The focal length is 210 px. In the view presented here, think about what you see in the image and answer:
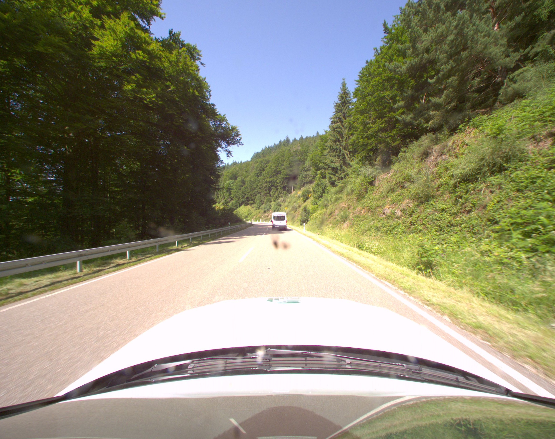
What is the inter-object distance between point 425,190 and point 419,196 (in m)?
1.64

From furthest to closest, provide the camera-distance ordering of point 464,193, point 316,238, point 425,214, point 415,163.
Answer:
point 415,163, point 316,238, point 425,214, point 464,193

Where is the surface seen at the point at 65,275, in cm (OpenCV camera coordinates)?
(-623, 164, 598)

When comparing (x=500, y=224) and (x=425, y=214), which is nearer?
(x=500, y=224)

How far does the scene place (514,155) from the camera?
8.19 m

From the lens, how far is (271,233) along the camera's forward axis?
2259 cm

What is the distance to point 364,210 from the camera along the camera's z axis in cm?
2073

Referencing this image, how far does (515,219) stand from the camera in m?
5.95

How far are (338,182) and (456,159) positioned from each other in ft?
92.2

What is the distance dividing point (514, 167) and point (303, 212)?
3167 cm

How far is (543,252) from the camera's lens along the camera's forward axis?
4.90m

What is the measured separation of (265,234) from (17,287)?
17.1 metres

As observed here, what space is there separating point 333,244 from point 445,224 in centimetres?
533

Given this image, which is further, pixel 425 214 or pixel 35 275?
pixel 425 214

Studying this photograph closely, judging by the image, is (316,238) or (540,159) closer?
(540,159)

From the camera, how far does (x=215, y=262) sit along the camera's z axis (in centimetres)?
768

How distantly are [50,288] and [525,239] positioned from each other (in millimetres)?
11656

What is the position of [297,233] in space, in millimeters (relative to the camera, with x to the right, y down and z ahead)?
(1791, 1620, 22980)

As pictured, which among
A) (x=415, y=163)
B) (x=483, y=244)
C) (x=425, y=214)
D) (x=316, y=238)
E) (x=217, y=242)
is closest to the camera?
(x=483, y=244)

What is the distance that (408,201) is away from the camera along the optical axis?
1352 centimetres

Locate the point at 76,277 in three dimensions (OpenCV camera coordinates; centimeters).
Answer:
(-578, 165, 586)

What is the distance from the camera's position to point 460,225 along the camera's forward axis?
8.56 meters

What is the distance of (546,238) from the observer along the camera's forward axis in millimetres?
4888
